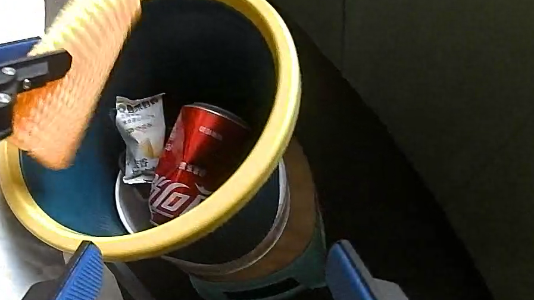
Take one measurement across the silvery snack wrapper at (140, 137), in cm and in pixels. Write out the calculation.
Actual size ≈ 8.2 cm
Edges: (138, 99), (143, 182)
Apparent size = √((143 − 138)² + (182 − 99)²) = 83 px
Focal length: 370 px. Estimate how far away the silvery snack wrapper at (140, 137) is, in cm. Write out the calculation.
Distance from the camera = focal length × actual size / apparent size = 370 × 8.2 / 83 = 36.6 cm
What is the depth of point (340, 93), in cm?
88.5
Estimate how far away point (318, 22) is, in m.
0.813
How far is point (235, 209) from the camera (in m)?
0.190
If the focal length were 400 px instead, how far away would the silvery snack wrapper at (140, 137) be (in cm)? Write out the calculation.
Distance from the camera = focal length × actual size / apparent size = 400 × 8.2 / 83 = 39.5 cm
